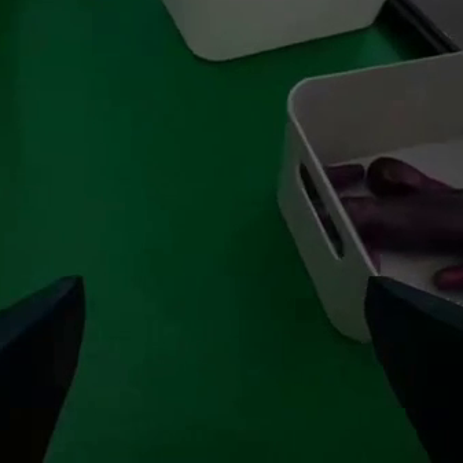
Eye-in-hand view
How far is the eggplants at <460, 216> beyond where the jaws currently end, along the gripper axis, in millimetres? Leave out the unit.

144

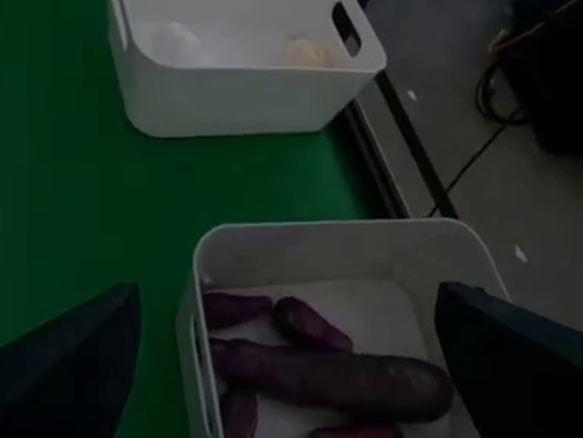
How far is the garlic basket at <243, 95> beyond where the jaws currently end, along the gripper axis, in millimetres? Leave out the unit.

257

